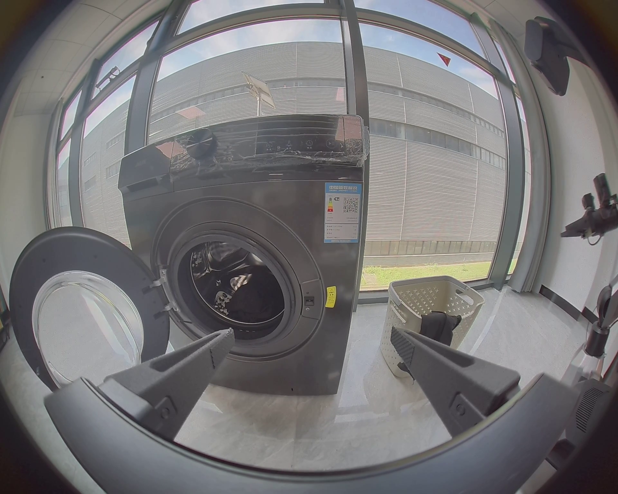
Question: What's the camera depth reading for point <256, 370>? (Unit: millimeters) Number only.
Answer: 440

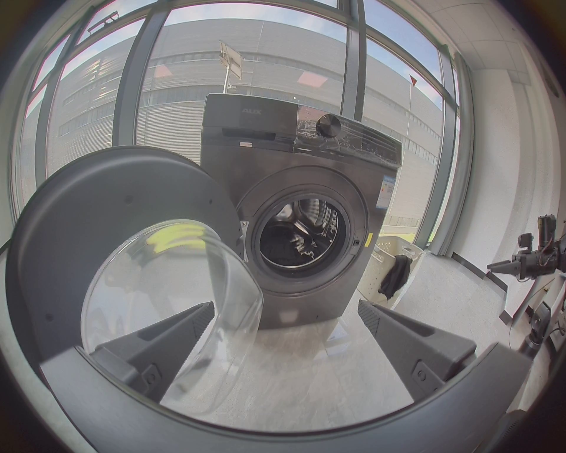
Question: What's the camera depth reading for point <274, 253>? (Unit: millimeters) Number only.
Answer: 634

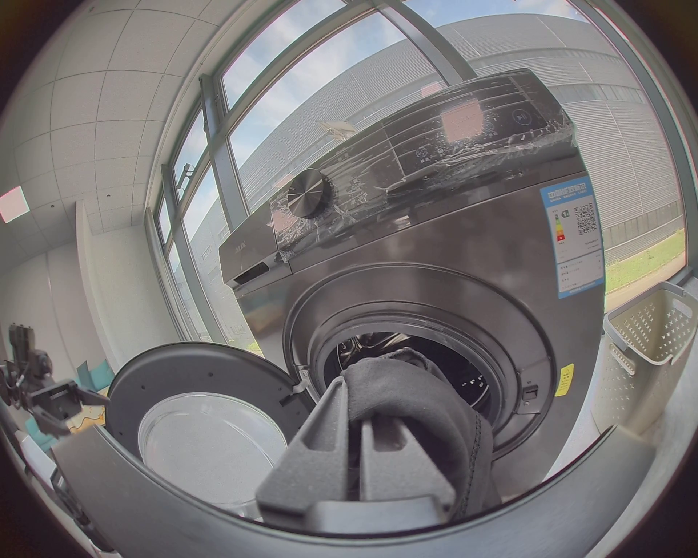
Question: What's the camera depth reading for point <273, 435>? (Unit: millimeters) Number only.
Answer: 281

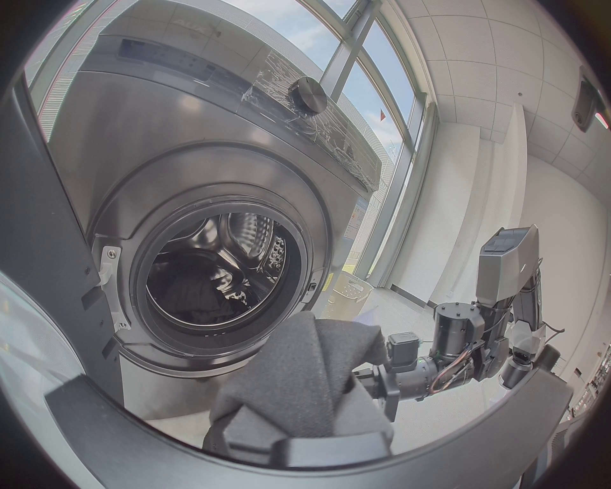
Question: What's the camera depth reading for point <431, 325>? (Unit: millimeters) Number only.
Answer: 1456

